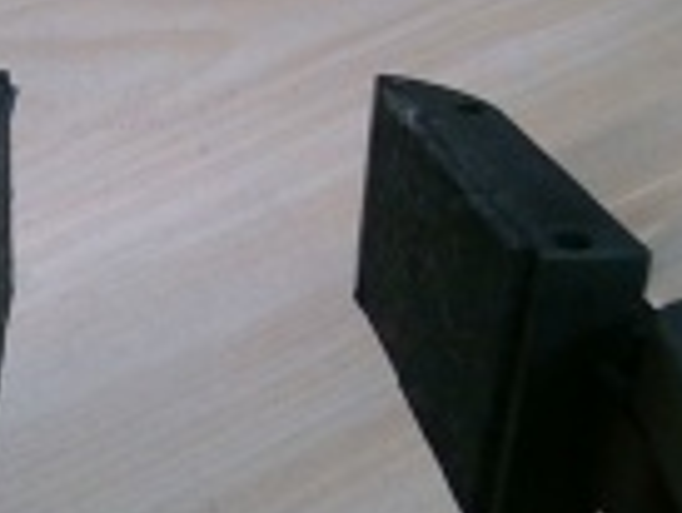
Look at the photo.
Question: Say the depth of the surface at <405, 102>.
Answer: ~10.9 centimetres

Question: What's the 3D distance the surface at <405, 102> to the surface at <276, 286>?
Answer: ~13.9 centimetres

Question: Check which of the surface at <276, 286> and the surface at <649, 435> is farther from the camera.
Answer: The surface at <276, 286>

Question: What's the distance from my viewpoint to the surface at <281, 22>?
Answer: ~29.3 centimetres

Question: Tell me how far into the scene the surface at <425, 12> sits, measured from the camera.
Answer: ~31.5 centimetres

